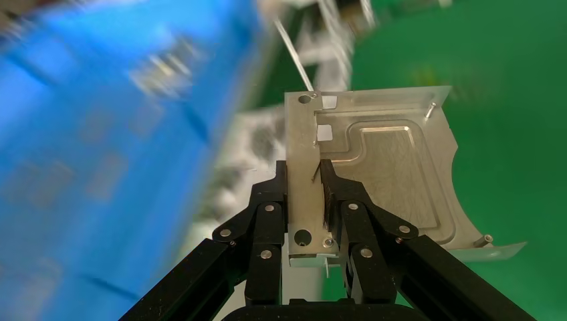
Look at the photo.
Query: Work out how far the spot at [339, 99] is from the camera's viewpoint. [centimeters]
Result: 21 cm.
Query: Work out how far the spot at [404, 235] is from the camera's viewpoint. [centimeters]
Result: 10 cm.
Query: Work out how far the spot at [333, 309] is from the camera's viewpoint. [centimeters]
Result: 7 cm.
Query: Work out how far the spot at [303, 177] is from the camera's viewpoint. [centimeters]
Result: 16 cm.
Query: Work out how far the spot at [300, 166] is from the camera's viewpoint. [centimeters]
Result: 17 cm.
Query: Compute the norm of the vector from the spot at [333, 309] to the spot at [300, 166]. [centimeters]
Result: 10 cm.
